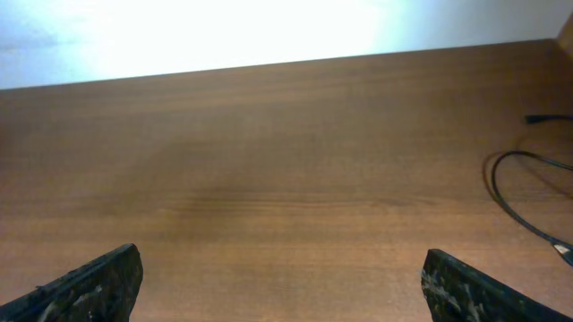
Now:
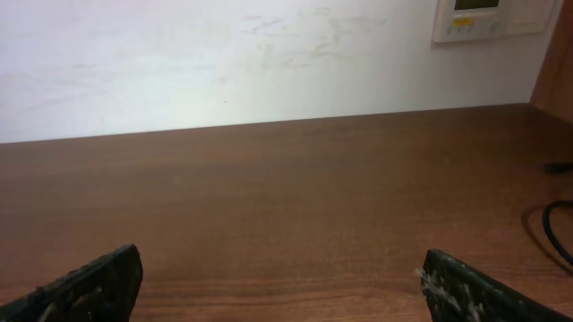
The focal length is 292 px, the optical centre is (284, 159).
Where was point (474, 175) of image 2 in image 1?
[466, 123]
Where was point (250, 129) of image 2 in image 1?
[297, 67]
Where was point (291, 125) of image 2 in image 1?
[331, 64]
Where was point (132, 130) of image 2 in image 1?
[201, 66]
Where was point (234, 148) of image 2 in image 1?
[286, 89]
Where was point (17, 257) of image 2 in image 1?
[169, 173]
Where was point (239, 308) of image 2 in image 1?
[302, 208]
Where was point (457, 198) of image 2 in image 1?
[447, 142]
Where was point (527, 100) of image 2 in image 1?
[555, 35]
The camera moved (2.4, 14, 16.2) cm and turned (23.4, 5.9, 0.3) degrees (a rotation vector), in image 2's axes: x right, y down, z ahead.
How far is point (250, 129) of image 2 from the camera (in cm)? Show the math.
Same point in image 1: (297, 67)
Lens distortion: small
With the camera's turn undone = (297, 67) rotated by (-23.4, -5.9, -0.3) degrees = (266, 189)
Disparity in y = 189 - 129 = 60 px
Pixels from centre = 189 - 159 = 30 px
Depth = (focal length * move down - pixels from centre * move ahead) / disparity = (292 * 14 - 30 * 16.2) / 60 = (4088 - 486) / 60 = 3602 / 60 = 60.0 cm
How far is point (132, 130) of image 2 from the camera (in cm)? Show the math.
Same point in image 1: (201, 66)
Lens distortion: small
With the camera's turn undone = (201, 66) rotated by (-23.4, -5.9, -0.3) degrees = (171, 188)
Disparity in y = 188 - 130 = 58 px
Pixels from centre = 188 - 159 = 29 px
Depth = (focal length * move down - pixels from centre * move ahead) / disparity = (292 * 14 - 29 * 16.2) / 58 = (4088 - 469.8) / 58 = 3618.2 / 58 = 62.4 cm
